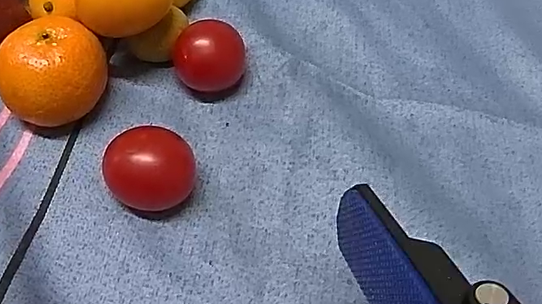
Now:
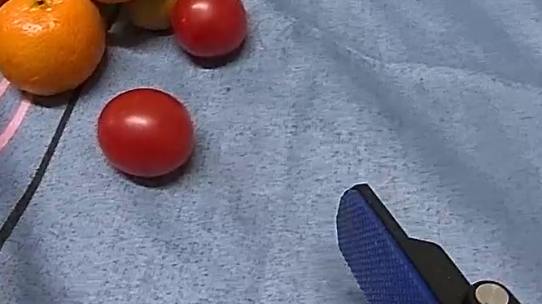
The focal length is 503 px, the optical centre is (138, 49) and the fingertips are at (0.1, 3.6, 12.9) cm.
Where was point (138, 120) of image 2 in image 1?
[143, 157]
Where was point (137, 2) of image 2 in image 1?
[139, 36]
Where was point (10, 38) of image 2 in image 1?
[16, 72]
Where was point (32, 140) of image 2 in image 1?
[36, 171]
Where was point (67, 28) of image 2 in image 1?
[73, 64]
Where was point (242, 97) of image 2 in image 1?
[241, 132]
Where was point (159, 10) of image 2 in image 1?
[160, 43]
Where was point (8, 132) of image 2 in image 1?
[11, 164]
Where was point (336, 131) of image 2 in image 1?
[332, 168]
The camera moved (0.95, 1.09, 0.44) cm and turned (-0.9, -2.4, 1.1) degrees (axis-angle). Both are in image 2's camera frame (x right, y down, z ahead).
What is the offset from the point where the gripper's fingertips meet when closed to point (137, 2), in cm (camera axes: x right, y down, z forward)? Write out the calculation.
Same point in image 1: (139, 36)
Lens distortion: small
With the camera's turn undone = (139, 36) rotated by (0.9, 2.4, -1.1) degrees = (160, 28)
Shift in y = 28 - 2 = 26 px
Pixels from centre = 28 - 49 = -21 px
Depth = (focal length × move down - pixels from centre × move ahead) / shift = (503 × 1.09 - (-21) × 0.44) / 26 = (548.27 - (-9.24)) / 26 = 557.51 / 26 = 21.4 cm
Right of the camera = (x - centre x) × depth / focal length = (137 - 138) × 21.4 / 503 = 0.0 cm
Down from the camera = (y - centre y) × depth / focal length = (2 - 49) × 21.4 / 503 = -2.0 cm
From the fingertips = (right, down, depth) - fingertips = (0.0, -2.0, 21.4) - (0.1, 3.6, 12.9) = (-0.1, -5.6, 8.5) cm
If I closed now, would that point be between the fingertips? no
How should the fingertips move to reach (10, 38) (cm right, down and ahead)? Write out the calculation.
Same point in image 1: (16, 72)
Lens distortion: small
With the camera's turn undone = (16, 72) rotated by (0.9, 2.4, -1.1) degrees = (39, 66)
Shift in x = 39 - 10 = 29 px
Pixels from centre = 39 - 138 = -99 px
Depth = (focal length × move right - pixels from centre × move ahead) / shift = (503 × 0.95 - (-99) × 0.44) / 29 = (477.85 - (-43.56)) / 29 = 521.41 / 29 = 18.0 cm
Right of the camera = (x - centre x) × depth / focal length = (10 - 138) × 18.0 / 503 = -4.6 cm
Down from the camera = (y - centre y) × depth / focal length = (38 - 49) × 18.0 / 503 = -0.4 cm
From the fingertips = (right, down, depth) - fingertips = (-4.6, -0.4, 18.0) - (0.1, 3.6, 12.9) = (-4.7, -4.0, 5.1) cm
If I closed now, would that point be between the fingertips? no
